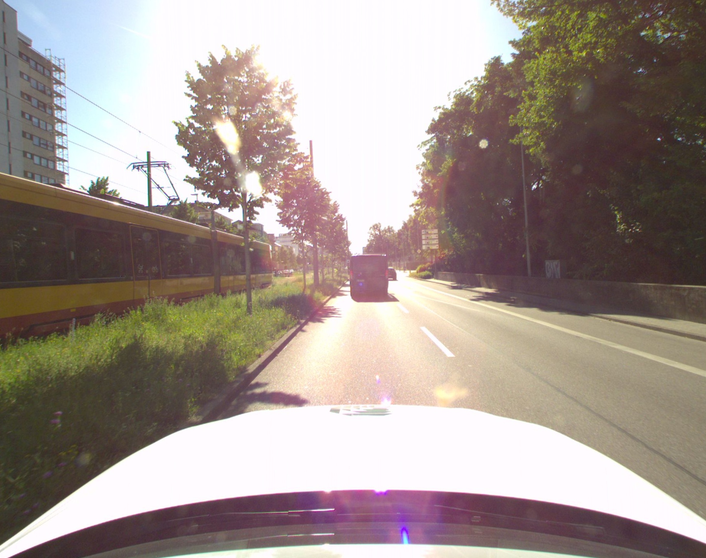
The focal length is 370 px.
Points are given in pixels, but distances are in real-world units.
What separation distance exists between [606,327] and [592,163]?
8140mm

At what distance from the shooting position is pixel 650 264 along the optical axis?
10902mm

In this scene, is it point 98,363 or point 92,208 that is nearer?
point 98,363

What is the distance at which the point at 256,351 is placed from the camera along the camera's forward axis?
246 inches

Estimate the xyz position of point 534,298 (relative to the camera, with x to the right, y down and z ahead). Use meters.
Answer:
(7.42, 0.74, 15.27)

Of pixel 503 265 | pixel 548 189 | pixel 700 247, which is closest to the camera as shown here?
pixel 700 247

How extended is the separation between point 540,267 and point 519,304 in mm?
6830

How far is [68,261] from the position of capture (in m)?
8.66

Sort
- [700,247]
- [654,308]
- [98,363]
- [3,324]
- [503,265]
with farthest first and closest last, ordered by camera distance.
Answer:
[503,265] > [654,308] > [700,247] > [3,324] > [98,363]

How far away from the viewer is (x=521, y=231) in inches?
778

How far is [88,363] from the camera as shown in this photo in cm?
552

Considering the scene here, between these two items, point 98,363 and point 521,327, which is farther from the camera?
point 521,327

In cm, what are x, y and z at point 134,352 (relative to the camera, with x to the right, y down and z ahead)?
(-301, 100, 522)

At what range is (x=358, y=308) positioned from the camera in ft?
44.7

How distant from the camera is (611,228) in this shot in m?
12.4

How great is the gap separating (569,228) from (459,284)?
13.3 meters

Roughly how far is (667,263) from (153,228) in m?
15.9

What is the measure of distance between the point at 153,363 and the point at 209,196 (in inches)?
217

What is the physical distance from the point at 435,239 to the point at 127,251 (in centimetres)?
3433

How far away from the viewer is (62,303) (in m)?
8.01

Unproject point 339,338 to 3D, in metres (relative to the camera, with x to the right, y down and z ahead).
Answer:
(-0.30, 1.24, 8.07)

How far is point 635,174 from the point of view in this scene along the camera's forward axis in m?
11.2

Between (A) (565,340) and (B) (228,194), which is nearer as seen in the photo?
(A) (565,340)
